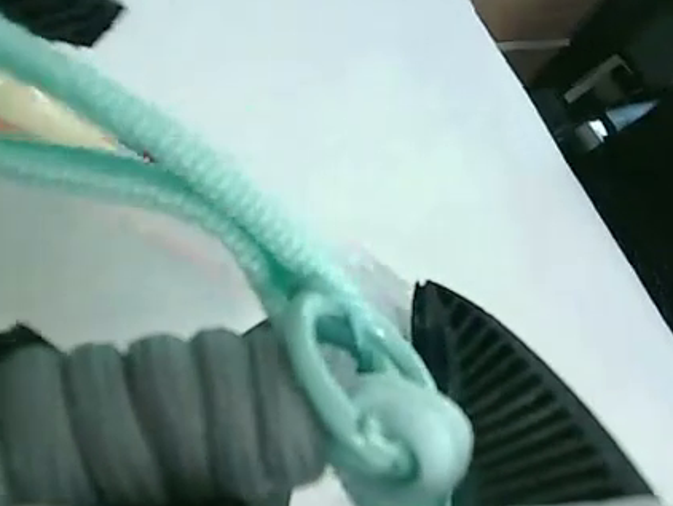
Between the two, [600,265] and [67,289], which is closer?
[67,289]

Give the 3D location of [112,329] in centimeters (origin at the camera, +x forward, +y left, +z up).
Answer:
(29.4, 8.6, -2.9)

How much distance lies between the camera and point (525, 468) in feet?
0.30

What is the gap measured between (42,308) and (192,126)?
11.9 cm

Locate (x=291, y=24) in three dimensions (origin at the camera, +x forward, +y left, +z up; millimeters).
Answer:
(435, 28, 138)

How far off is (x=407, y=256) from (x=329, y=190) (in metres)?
0.06

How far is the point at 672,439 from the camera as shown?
0.43 meters

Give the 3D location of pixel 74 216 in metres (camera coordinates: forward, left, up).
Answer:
(0.309, 0.107, 0.015)

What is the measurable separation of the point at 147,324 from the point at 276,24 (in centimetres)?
21.1

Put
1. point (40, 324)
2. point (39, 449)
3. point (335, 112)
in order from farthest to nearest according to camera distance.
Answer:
point (335, 112)
point (40, 324)
point (39, 449)

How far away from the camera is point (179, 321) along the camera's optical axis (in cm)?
30.8

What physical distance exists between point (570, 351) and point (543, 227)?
0.09 meters

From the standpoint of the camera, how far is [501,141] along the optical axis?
1.604ft

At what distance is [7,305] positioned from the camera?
11.02 inches

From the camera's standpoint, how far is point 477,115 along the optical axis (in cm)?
48.9

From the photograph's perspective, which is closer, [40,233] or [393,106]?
[40,233]

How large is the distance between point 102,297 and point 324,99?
181 mm

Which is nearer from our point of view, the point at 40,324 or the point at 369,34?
the point at 40,324

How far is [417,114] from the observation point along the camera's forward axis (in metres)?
0.46

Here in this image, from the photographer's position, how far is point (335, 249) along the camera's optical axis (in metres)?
0.37

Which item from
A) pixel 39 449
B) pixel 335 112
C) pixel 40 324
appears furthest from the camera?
pixel 335 112

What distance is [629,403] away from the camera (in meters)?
0.43

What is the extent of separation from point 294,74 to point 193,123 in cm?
8.0
